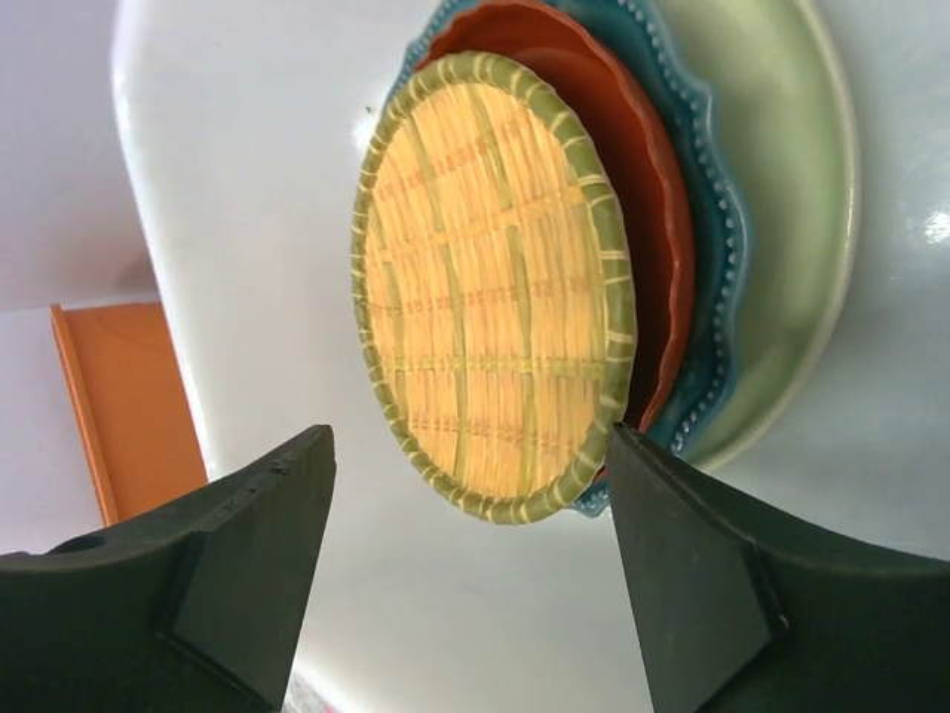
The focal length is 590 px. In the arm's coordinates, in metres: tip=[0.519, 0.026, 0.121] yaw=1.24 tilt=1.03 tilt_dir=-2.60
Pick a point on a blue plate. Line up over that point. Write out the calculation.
Blue plate: pixel (628, 28)
Where the gripper would land: (594, 399)
Gap right in the picture: about -0.007 m, ignoring height (the point only appears right of the landing spot because of the viewpoint)
Gap up in the picture: about 0.104 m
Picture right, in the arm's axes = (cos(yaw), sin(yaw)) = (cos(1.24), sin(1.24)) = (0.325, 0.946)
Picture up, in the arm's axes = (-sin(yaw), cos(yaw)) = (-0.946, 0.325)
Move = gap right * picture right + gap up * picture up = -0.007 * (0.325, 0.946) + 0.104 * (-0.946, 0.325) = (-0.101, 0.027) m
Target = tip + move = (0.519, 0.026) + (-0.101, 0.027) = (0.418, 0.053) m
Distance to move = sqrt((-0.101)^2 + 0.027^2) = 0.105 m
Lined up to begin with (within 0.02 m)? 0.105 >= 0.02, so no
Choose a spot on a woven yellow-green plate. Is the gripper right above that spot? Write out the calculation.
Woven yellow-green plate: pixel (493, 282)
Where the gripper would land: (594, 399)
Gap right in the picture: about -0.067 m
Gap up in the picture: about 0.026 m
Picture right, in the arm's axes = (cos(yaw), sin(yaw)) = (cos(1.24), sin(1.24)) = (0.325, 0.946)
Picture up, in the arm's axes = (-sin(yaw), cos(yaw)) = (-0.946, 0.325)
Move = gap right * picture right + gap up * picture up = -0.067 * (0.325, 0.946) + 0.026 * (-0.946, 0.325) = (-0.046, -0.055) m
Target = tip + move = (0.519, 0.026) + (-0.046, -0.055) = (0.473, -0.029) m
Distance to move = sqrt((-0.046)^2 + (-0.055)^2) = 0.072 m
Lined up (within 0.02 m)? 0.072 >= 0.02, so no
